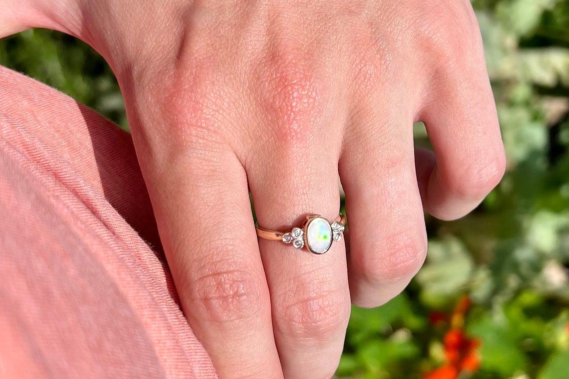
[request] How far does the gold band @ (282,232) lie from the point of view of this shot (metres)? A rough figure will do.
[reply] The depth of the gold band @ (282,232) is 0.21 metres.
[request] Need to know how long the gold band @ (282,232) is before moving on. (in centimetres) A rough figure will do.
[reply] Measured end to end, the gold band @ (282,232) is approximately 2 centimetres.
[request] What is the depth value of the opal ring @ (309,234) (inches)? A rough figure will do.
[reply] Along the camera's viewing axis, the opal ring @ (309,234) is 8 inches out.
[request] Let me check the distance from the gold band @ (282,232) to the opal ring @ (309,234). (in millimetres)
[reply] The distance separating the gold band @ (282,232) and the opal ring @ (309,234) is roughly 6 millimetres.
